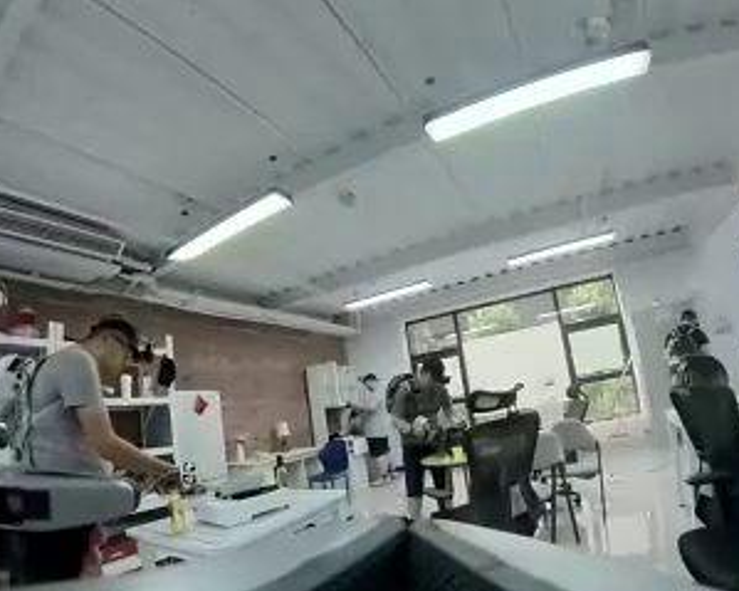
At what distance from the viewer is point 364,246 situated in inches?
160.72

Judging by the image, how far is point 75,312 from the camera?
3131 mm

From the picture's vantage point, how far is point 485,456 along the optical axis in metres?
1.705

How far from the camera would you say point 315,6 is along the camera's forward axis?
1.529 m

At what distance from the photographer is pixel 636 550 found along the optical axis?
1.607 m

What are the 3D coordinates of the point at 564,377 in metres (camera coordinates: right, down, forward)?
(2.449, 0.999, 4.199)

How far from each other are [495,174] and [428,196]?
61.3 centimetres

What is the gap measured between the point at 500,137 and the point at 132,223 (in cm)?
304.7

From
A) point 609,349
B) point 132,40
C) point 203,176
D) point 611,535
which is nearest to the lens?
point 132,40

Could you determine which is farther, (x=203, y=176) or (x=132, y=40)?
(x=203, y=176)

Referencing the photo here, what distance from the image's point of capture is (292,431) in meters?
5.059

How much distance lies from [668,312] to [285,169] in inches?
184.20

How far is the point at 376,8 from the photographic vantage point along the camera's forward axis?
1.564 m

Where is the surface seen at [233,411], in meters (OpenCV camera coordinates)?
(-1.686, 1.389, 4.328)

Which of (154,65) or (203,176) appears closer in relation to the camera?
(154,65)

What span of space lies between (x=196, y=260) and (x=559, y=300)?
4361mm

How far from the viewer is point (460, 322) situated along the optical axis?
4903 millimetres

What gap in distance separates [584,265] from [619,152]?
2078 millimetres

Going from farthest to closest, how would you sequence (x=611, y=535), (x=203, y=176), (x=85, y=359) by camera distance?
(x=203, y=176), (x=611, y=535), (x=85, y=359)

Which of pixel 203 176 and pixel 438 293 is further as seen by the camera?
pixel 438 293

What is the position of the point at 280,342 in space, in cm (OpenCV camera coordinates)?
(-131.5, 67.5, 541.3)

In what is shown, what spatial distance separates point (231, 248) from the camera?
3.719 meters

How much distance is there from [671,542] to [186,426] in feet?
12.602
